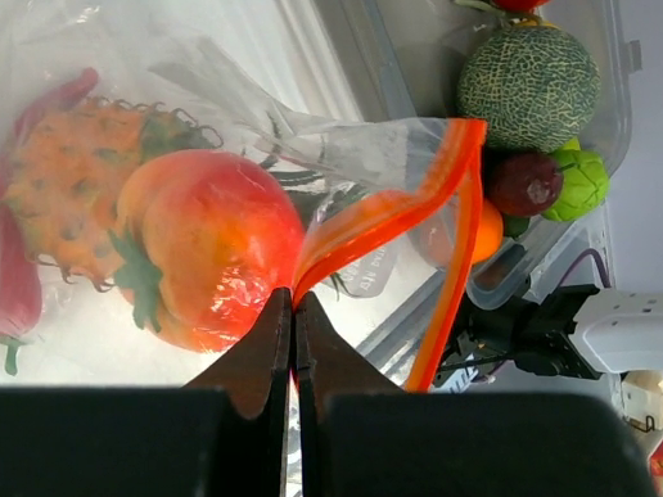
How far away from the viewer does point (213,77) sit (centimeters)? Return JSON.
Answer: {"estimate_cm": 35}
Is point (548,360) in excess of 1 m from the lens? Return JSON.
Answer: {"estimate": false}
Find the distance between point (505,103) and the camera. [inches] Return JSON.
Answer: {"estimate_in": 17}
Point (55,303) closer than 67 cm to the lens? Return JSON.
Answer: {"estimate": true}
